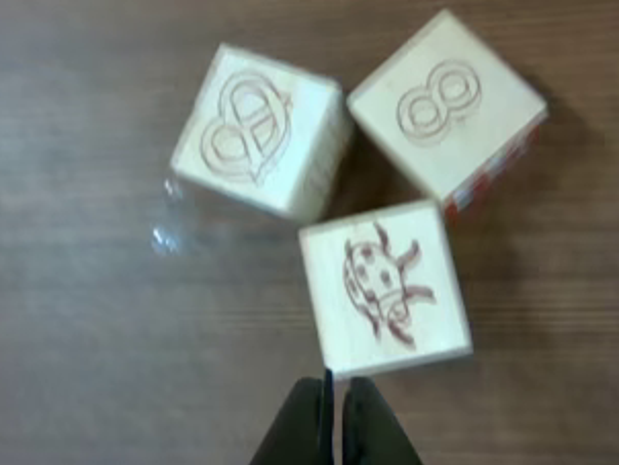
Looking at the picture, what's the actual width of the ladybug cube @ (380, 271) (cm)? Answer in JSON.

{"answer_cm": 3.0}

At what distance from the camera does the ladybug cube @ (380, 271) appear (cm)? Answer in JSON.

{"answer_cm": 13.4}

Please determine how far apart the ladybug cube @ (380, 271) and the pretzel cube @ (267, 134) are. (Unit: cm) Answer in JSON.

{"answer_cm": 3.8}

